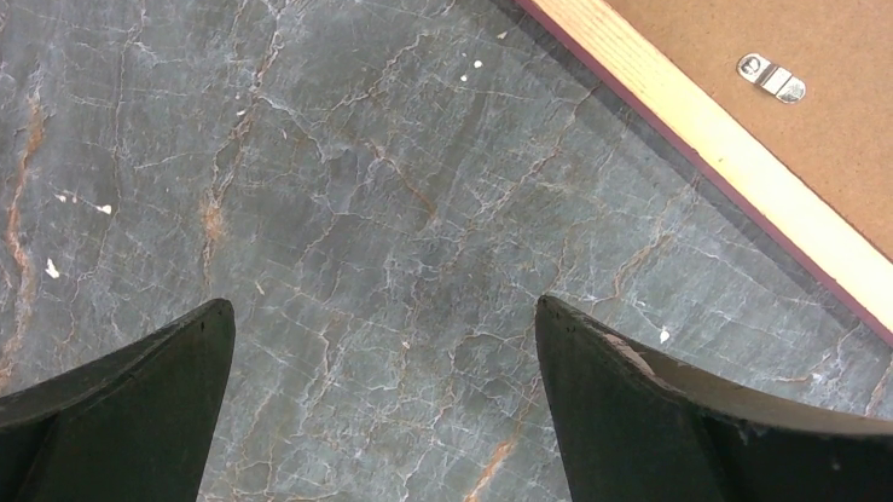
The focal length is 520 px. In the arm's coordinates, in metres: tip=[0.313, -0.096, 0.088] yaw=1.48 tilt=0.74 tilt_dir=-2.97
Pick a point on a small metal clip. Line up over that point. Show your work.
Small metal clip: pixel (770, 76)
Going straight down, the gripper lands at: (424, 257)
Gap right in the image ≈ 0.120 m
Gap up in the image ≈ 0.070 m
Image right, in the arm's axes = (cos(yaw), sin(yaw)) = (cos(1.48), sin(1.48)) = (0.091, 0.996)
Image up, in the arm's axes = (-sin(yaw), cos(yaw)) = (-0.996, 0.091)
Move = gap right * image right + gap up * image up = 0.120 * (0.091, 0.996) + 0.070 * (-0.996, 0.091) = (-0.059, 0.126) m
Goal = tip + move = (0.313, -0.096) + (-0.059, 0.126) = (0.254, 0.030) m
Distance to move = sqrt((-0.059)^2 + 0.126^2) = 0.139 m
Lined up already (within 0.02 m)? 0.139 >= 0.02, so no
